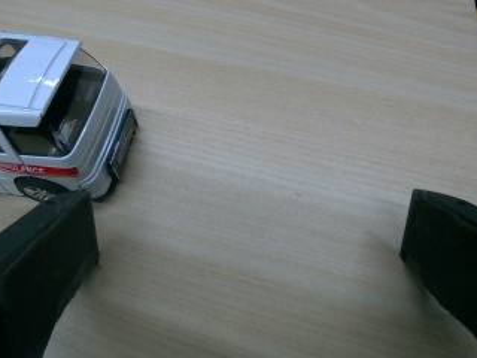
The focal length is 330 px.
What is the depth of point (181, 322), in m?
0.089
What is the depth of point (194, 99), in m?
0.127
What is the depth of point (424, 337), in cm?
8.7
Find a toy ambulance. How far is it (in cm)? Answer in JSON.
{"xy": [23, 118], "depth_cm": 7.5}
